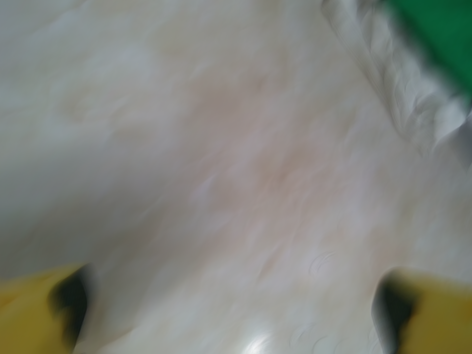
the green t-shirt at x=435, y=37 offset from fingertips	Right by 24 centimetres, then up by 7 centimetres, then forward by 31 centimetres.
